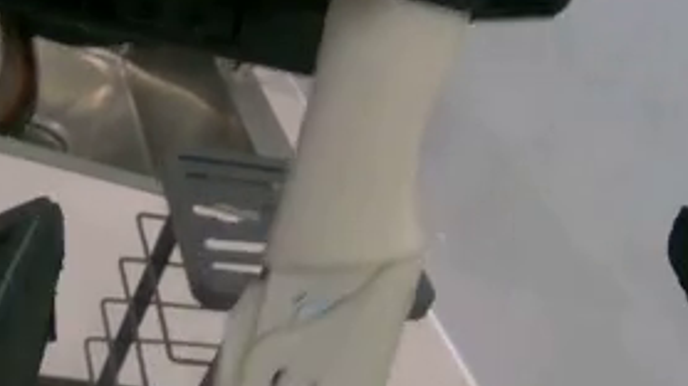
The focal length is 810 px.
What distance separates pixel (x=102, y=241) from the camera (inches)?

27.2 in

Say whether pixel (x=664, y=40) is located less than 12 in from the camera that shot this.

No

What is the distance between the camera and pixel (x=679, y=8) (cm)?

68.3 cm

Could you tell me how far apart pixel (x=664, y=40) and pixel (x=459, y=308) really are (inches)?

11.9 in

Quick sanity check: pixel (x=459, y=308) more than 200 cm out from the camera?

No

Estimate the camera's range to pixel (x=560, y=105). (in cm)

76.5 cm

